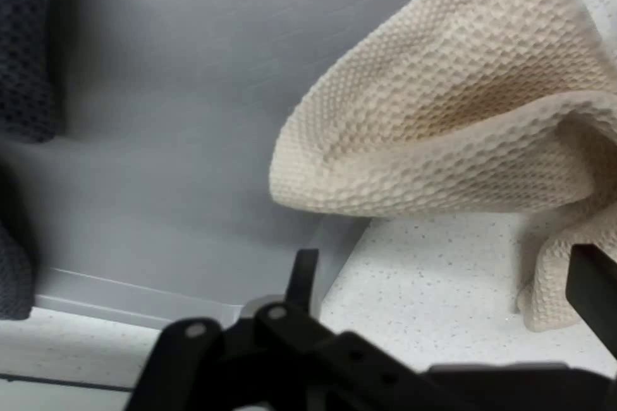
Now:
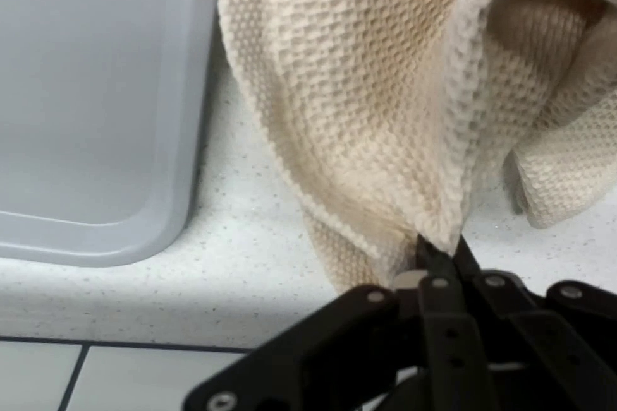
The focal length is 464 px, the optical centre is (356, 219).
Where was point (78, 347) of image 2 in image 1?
hidden
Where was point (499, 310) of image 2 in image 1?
on the gripper
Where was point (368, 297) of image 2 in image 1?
on the gripper
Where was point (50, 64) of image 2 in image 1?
[248, 200]
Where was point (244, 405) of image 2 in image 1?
on the gripper
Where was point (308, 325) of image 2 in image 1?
on the gripper
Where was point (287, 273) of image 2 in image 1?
hidden
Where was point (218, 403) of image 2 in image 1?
on the gripper
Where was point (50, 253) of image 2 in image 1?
hidden
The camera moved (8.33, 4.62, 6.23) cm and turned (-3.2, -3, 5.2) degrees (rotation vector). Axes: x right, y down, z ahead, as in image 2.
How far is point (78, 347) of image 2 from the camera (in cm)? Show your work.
Match in image 1: hidden, so can't triangulate
Depth by eye ≈ 33.9 cm
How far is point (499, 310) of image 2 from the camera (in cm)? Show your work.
Match in image 1: it moves with the camera, so can't triangulate
Depth by eye ≈ 11.4 cm
